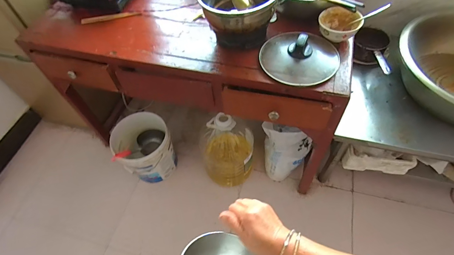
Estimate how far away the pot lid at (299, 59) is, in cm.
78.8
